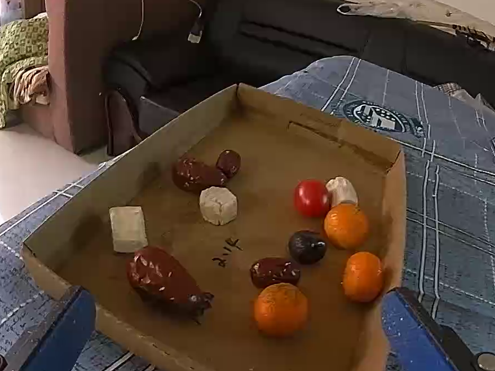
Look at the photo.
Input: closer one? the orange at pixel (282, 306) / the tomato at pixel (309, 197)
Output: the orange
